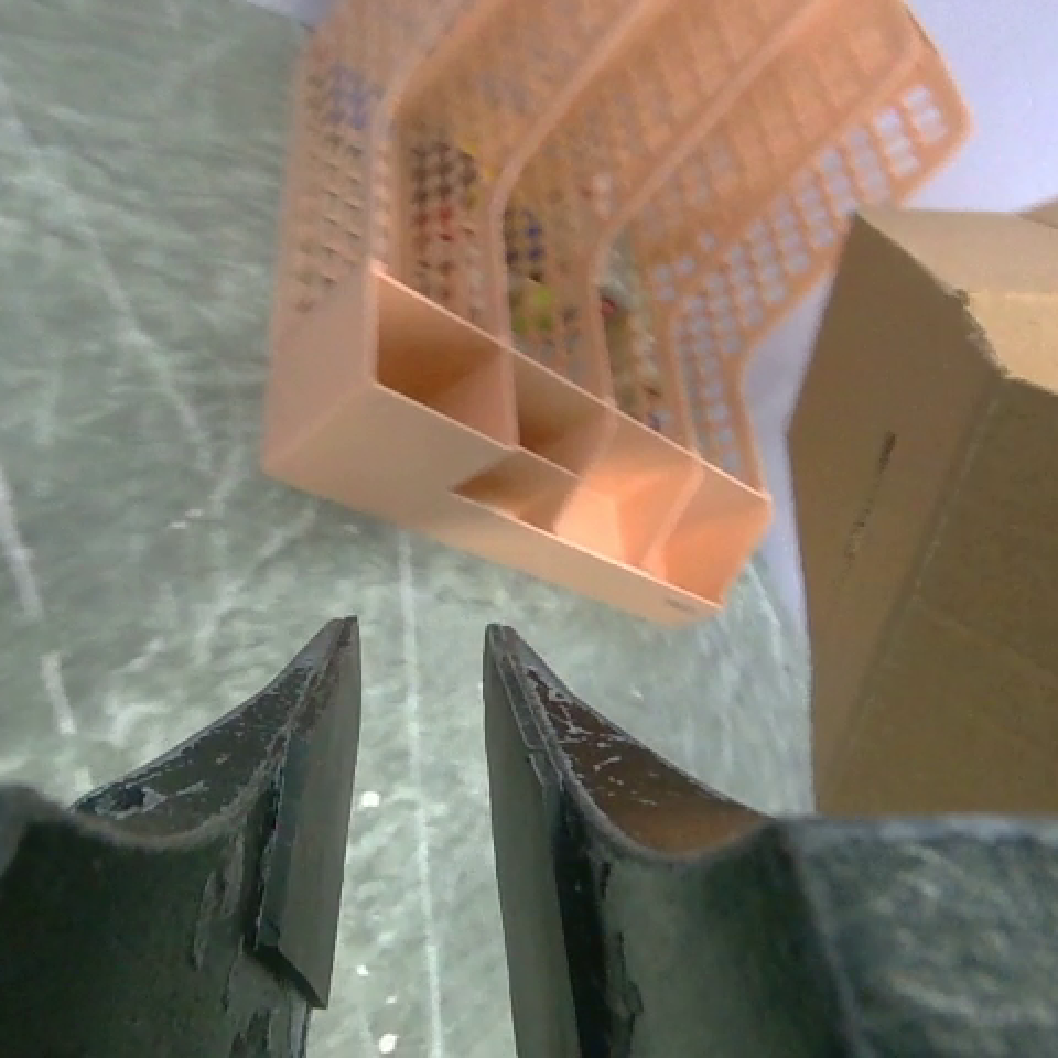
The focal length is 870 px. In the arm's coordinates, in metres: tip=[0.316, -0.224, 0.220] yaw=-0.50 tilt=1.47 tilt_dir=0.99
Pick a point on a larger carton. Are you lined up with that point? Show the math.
Larger carton: at (964, 435)
Spot straight below the gripper: (39, 847)
Gap right in the image ≈ 0.036 m
Gap up in the image ≈ 0.017 m
Image right, in the arm's axes = (cos(yaw), sin(yaw)) = (cos(-0.50), sin(-0.50)) = (0.878, -0.479)
Image up, in the arm's axes = (-sin(yaw), cos(yaw)) = (0.479, 0.878)
Move = gap right × image right + gap up × image up = 0.036 × (0.878, -0.479) + 0.017 × (0.479, 0.878) = (0.040, -0.002) m
Target = tip + move = (0.316, -0.224) + (0.040, -0.002) = (0.356, -0.226) m
Length of the move = √(0.040² + (-0.002)²) = 0.040 m
Lined up (within 0.02 m)? 0.040 ≥ 0.02, so no
